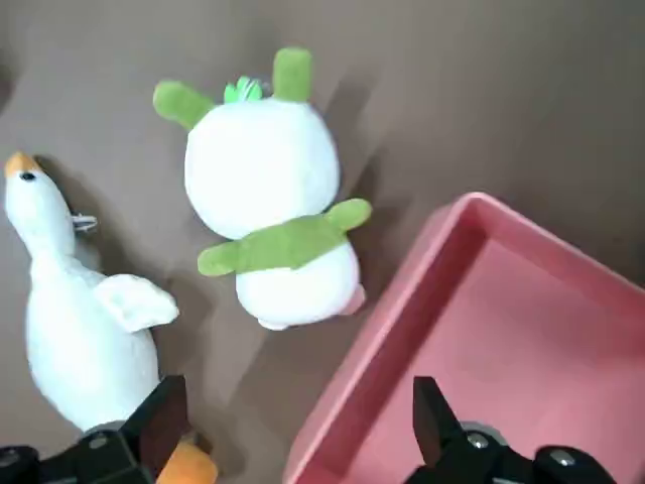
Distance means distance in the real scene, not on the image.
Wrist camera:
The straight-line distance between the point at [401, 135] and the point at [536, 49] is 16.0 centimetres.
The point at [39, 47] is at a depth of 39.2 centimetres.
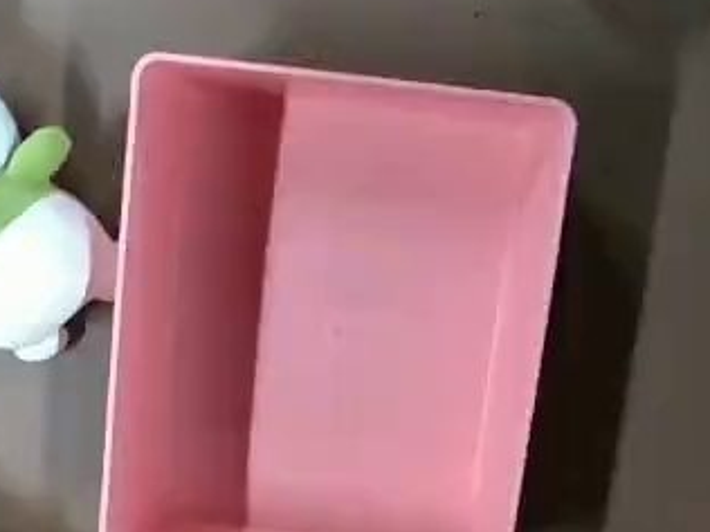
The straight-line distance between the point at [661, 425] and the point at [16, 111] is 48.3 centimetres.
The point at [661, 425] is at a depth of 59.0 centimetres.
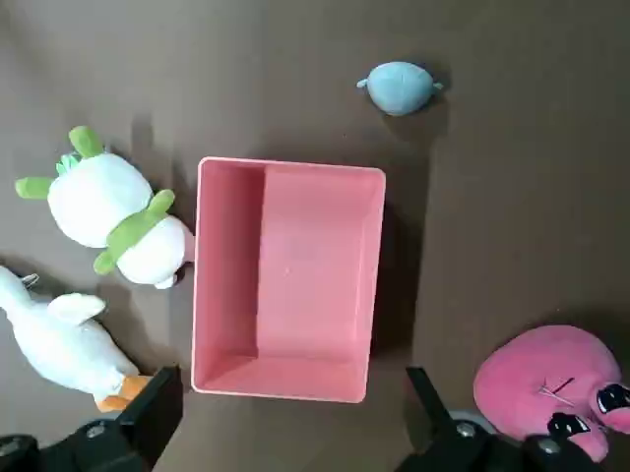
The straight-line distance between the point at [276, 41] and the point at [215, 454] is 67.7 centimetres.
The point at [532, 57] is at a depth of 56.4 centimetres.
